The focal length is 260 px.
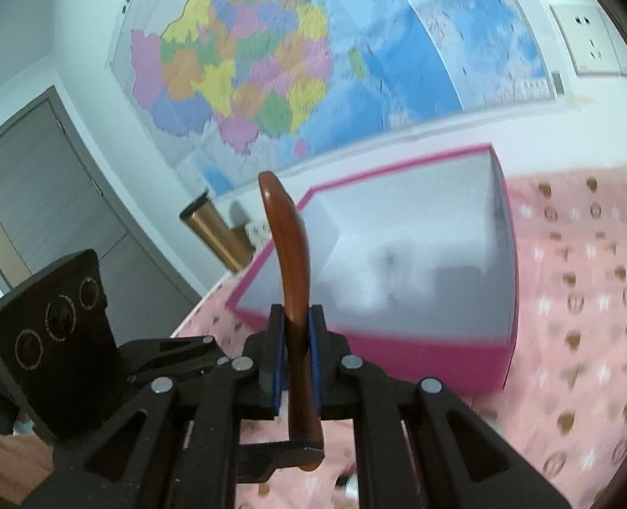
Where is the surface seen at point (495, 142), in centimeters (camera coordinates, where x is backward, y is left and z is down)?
(-24.8, -23.4, -13.8)

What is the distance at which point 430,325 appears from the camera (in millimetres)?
248

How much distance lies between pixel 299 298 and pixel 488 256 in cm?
26.2

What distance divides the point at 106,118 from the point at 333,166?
3.441ft

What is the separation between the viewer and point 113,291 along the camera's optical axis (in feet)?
3.695

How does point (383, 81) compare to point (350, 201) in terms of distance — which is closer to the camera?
point (383, 81)

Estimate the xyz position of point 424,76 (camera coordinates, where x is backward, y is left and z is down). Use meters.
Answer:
(-0.240, -0.139, -0.212)

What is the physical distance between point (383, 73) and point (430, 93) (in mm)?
64

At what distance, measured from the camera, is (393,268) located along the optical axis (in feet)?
1.118

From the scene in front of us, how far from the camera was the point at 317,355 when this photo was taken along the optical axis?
86 millimetres

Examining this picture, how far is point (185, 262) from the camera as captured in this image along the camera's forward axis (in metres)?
1.388

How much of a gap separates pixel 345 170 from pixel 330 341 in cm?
36.4

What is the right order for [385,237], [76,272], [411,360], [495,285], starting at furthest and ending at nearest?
[385,237]
[495,285]
[411,360]
[76,272]

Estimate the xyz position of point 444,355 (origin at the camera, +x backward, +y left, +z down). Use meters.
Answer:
(-0.137, -0.081, 0.062)

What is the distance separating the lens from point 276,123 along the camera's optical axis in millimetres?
408

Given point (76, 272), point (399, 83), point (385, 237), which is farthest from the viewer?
point (385, 237)

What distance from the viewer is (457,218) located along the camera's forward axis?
1.071 ft

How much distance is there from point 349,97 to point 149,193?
3.368 ft

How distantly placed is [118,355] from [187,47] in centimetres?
54.0

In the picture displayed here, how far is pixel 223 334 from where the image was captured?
0.433m

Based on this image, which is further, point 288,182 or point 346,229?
point 288,182

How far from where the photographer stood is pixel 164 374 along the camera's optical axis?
119mm

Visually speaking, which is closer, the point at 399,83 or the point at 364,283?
the point at 399,83
